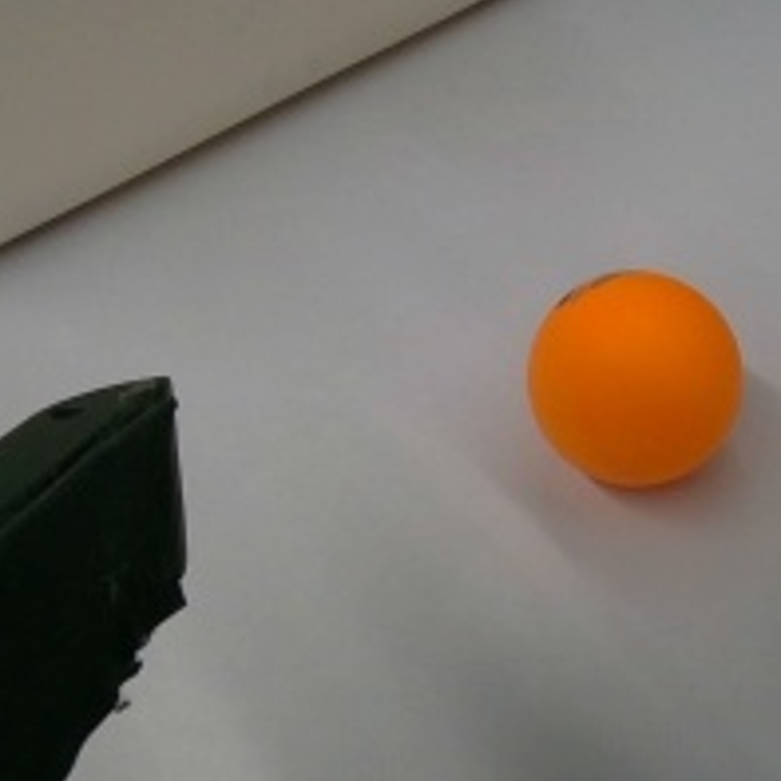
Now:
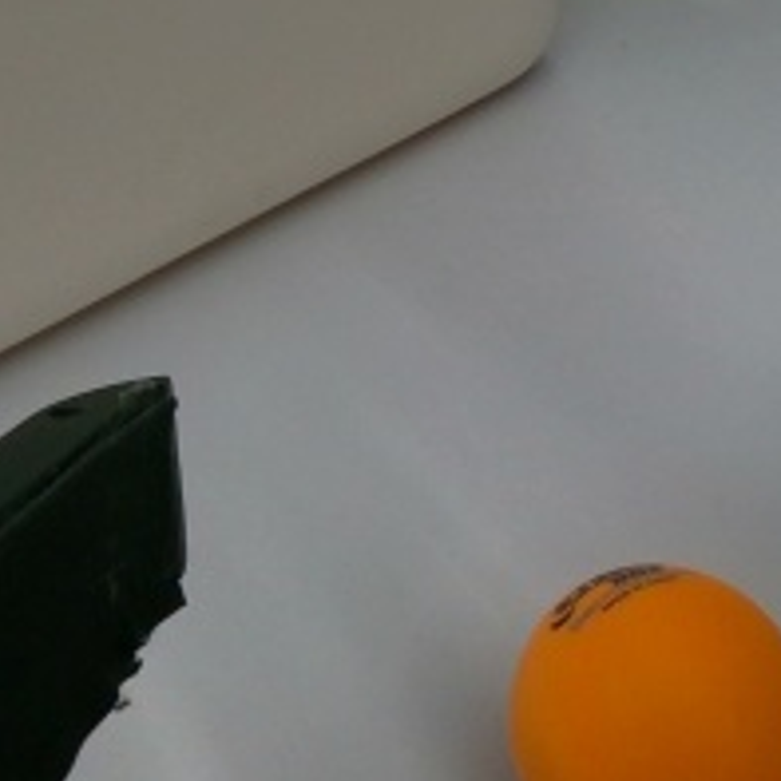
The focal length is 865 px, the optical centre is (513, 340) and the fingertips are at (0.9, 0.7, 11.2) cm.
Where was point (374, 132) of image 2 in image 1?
[403, 19]
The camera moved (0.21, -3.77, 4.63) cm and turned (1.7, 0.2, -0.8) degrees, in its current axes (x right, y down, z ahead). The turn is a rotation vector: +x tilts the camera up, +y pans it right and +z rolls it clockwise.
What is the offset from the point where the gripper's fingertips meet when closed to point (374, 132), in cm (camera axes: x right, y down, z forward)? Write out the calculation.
Same point in image 1: (403, 19)
Lens distortion: small
Without the rotation = (403, 19) rotated by (-1.7, -0.2, 0.8) degrees = (405, 46)
Disparity in y = 46 − 132 = -86 px
Pixels from centre = 46 − 340 = -294 px
Depth = (focal length × move down − pixels from centre × move ahead) / disparity = (865 × (-3.77) − (-294) × 4.63) / (-86) = (-3261.05 − (-1361.22)) / (-86) = -1899.83 / (-86) = 22.1 cm
Right of the camera = (x − centre x) × depth / focal length = (374 − 513) × 22.1 / 865 = -3.6 cm
Down from the camera = (y − centre y) × depth / focal length = (132 − 340) × 22.1 / 865 = -5.3 cm
From the fingertips = (right, down, depth) − fingertips = (-3.6, -5.3, 22.1) − (0.9, 0.7, 11.2) = (-4.5, -6.0, 10.9) cm
Between the fingers? no
